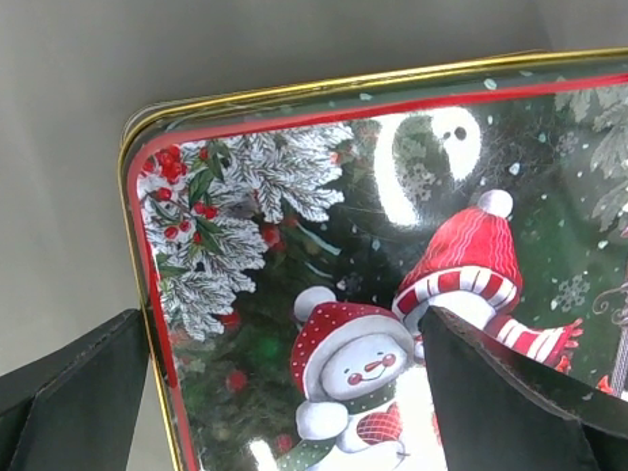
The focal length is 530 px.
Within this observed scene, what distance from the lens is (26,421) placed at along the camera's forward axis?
0.251ft

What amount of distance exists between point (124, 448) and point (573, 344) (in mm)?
141

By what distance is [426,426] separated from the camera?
6.38 inches

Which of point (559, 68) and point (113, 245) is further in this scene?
point (113, 245)

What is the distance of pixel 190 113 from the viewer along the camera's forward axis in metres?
0.13

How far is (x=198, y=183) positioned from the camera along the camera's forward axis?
120mm

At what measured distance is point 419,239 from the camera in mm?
144

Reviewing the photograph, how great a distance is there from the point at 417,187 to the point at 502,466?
6.9 cm

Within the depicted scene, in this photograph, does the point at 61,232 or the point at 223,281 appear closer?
the point at 223,281

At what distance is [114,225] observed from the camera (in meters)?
0.18

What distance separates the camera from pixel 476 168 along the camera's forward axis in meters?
0.14

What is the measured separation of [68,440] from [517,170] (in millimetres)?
126

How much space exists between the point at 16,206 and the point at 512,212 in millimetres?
151

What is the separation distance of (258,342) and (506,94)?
0.293 feet

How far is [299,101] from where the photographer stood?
0.13 m

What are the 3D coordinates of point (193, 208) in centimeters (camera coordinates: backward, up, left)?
(-12.2, 0.6, 2.8)

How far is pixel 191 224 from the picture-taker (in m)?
0.12

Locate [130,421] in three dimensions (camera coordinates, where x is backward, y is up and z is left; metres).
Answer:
(-0.127, -0.046, 0.045)

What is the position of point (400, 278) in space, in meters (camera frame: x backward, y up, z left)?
(-0.145, -0.012, -0.023)

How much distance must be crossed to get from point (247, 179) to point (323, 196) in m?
0.02

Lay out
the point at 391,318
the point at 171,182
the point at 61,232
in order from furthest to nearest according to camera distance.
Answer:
1. the point at 61,232
2. the point at 391,318
3. the point at 171,182

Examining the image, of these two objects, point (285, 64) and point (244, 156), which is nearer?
point (244, 156)

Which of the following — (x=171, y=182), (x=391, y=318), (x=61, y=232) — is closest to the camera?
(x=171, y=182)
